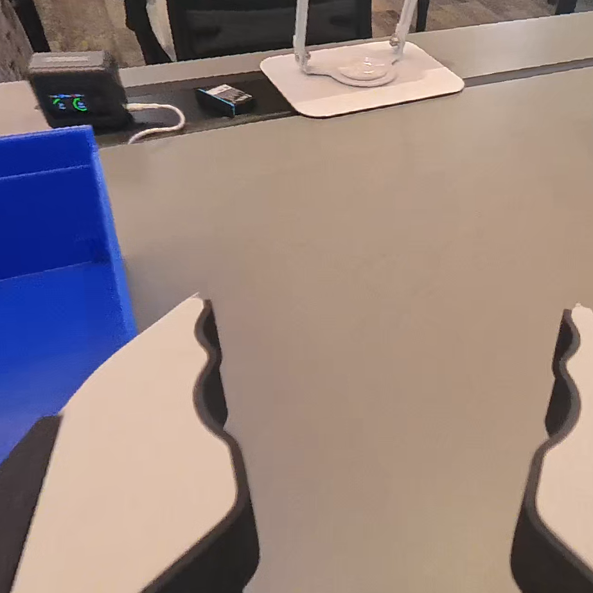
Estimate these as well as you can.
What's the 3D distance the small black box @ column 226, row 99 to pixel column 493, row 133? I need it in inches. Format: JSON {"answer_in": 11.8}
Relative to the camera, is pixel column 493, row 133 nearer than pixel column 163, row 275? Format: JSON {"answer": false}
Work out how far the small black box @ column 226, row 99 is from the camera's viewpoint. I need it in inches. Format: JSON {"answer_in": 24.1}
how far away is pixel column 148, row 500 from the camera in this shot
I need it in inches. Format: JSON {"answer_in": 2.9}
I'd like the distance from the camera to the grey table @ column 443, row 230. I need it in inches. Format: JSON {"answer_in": 17.9}
